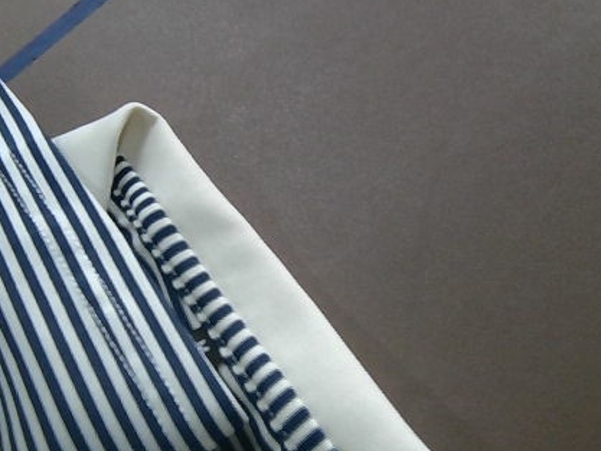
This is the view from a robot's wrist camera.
**Question:** How far apart are the surface at (384, 33) and the surface at (313, 218) in real space, point to point? Tell me briefly.
**Answer:** 3.0 inches or so.

**Question:** What is the distance between the camera and the surface at (408, 30)? Tell me briefly.
**Answer:** Looks like 9.5 inches.

**Question:** Is the surface at (313, 218) set back farther from the camera than the surface at (287, 418)?
**Answer:** yes

**Question:** how far the surface at (408, 30) from the surface at (229, 261)
Tell me briefly.
**Answer:** Around 4.2 inches.

**Question:** With the surface at (189, 280) as zero, what's the depth of the surface at (384, 33)? Tell me briefly.
**Answer:** 1.6 inches farther.

**Question:** I want to know how far the surface at (189, 280) is from the surface at (242, 224). Answer in a sentence.
**Answer:** I'd say 1.0 inches.

**Question:** I'd like the distance from the camera to the surface at (242, 224). Tell me briefly.
**Answer:** 8.3 inches from the camera.

**Question:** depth from camera for the surface at (229, 261)
Answer in a sentence.
**Answer:** I'd say 8.1 inches.

